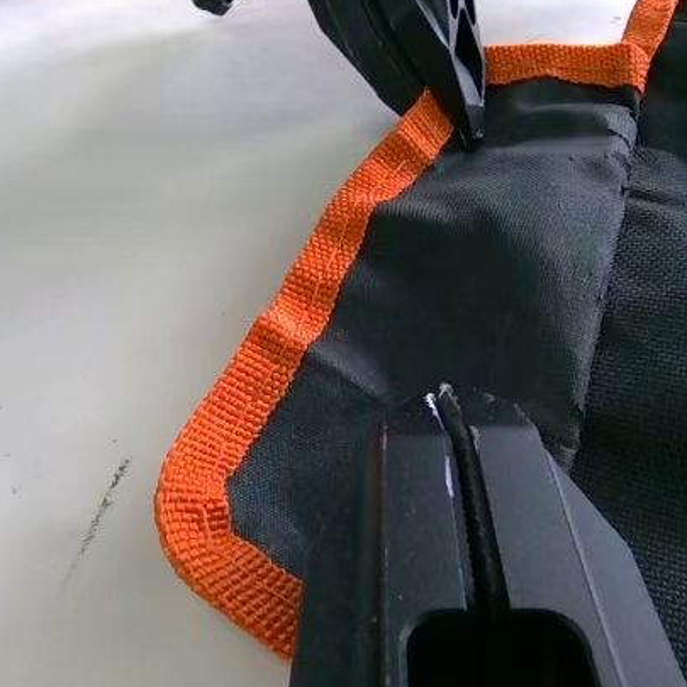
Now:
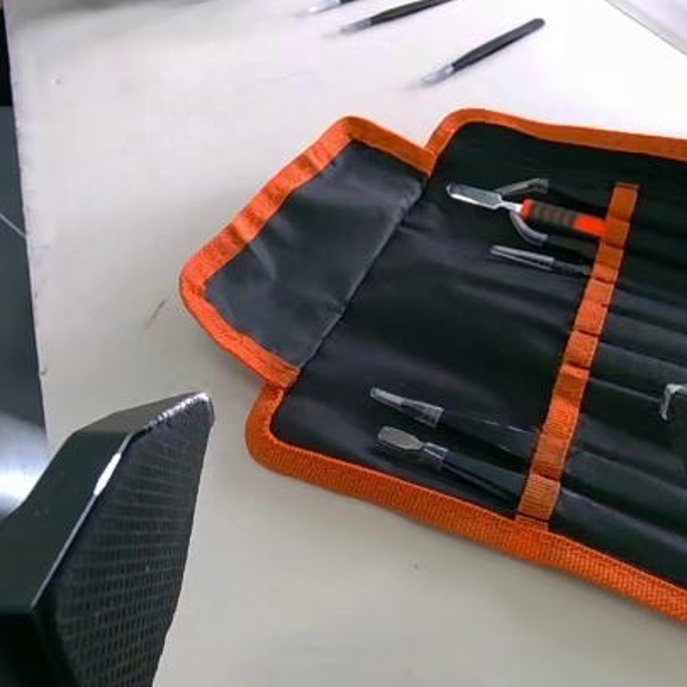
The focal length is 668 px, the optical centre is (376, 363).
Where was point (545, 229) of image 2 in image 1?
out of view
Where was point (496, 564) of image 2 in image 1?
out of view
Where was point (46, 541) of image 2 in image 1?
on the gripper
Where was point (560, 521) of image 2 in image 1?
out of view
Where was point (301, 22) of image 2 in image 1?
out of view
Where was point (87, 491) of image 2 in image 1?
on the gripper
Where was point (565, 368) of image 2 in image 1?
out of view
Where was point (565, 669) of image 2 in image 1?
out of view
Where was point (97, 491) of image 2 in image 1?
on the gripper
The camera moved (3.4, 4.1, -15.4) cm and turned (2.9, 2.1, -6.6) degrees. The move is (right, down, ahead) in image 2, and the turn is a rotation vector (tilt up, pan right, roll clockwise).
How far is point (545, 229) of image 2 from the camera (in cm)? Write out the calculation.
Same point in image 1: out of view, so can't triangulate
Depth by eye ≈ 28.1 cm
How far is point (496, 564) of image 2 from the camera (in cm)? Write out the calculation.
Same point in image 1: out of view, so can't triangulate
Depth by eye ≈ 18.4 cm
